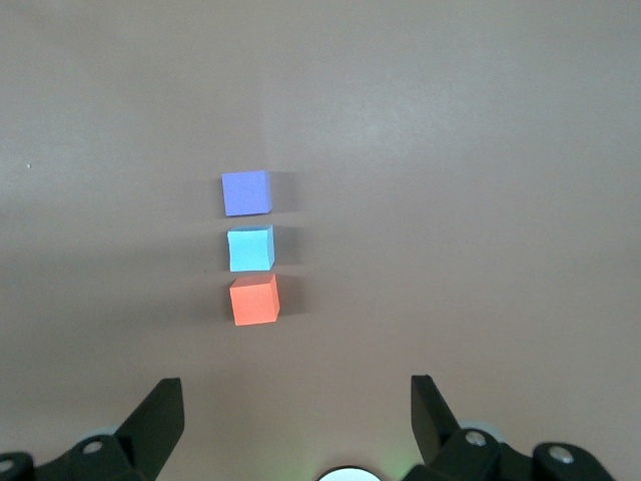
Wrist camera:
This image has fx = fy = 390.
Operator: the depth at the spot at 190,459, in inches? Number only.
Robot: 27.5
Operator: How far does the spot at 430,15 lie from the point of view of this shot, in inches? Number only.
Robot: 22.2
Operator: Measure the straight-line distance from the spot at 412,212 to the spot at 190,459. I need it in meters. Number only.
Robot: 0.589
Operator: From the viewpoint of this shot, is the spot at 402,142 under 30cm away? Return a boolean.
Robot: false
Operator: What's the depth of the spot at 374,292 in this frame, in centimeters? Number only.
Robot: 64.1
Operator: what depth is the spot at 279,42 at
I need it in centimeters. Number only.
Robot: 57.1
